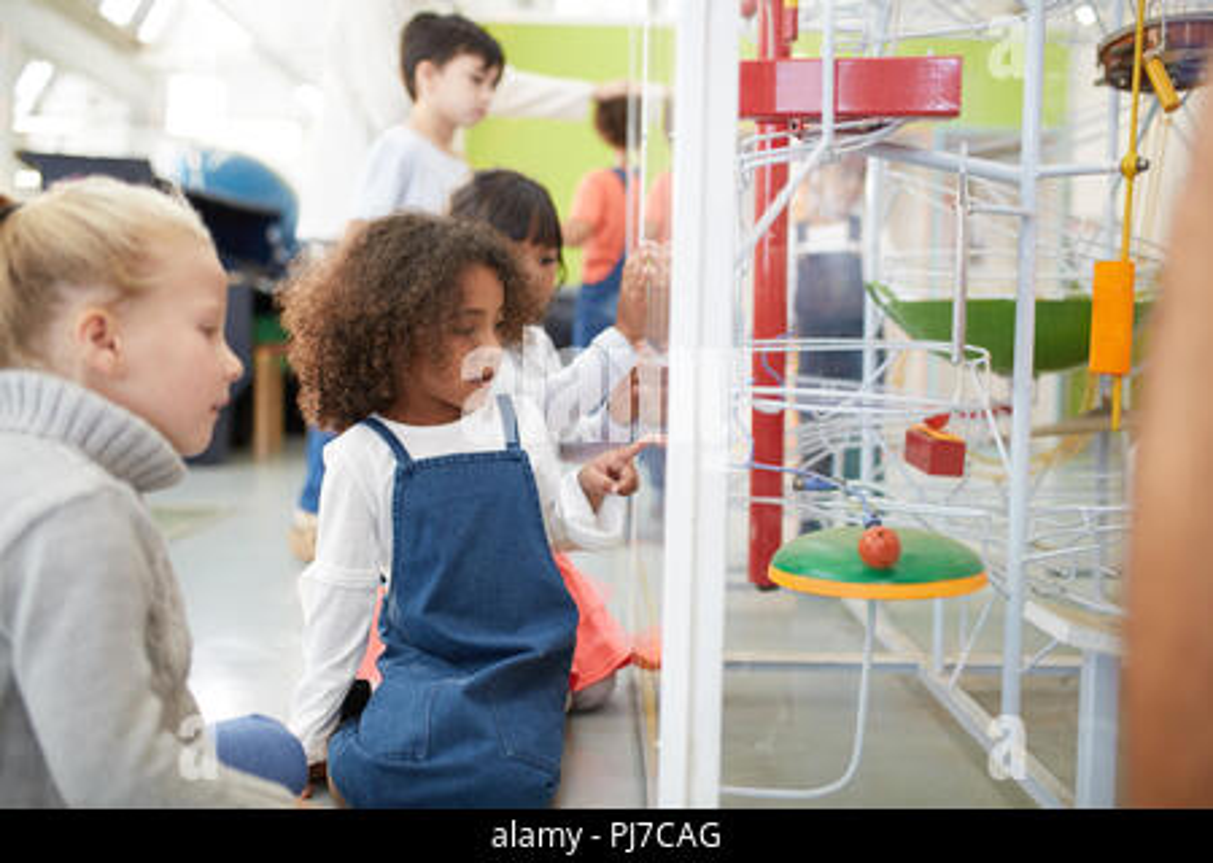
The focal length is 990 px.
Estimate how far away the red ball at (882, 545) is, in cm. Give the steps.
Endpoints: (879, 525), (879, 570)
Actual size ≈ 3.8 cm
Size in the image = 570 - 525 = 45 px
Depth = focal length × actual size / size in the image = 990 × 3.8 / 45 = 83.6 cm
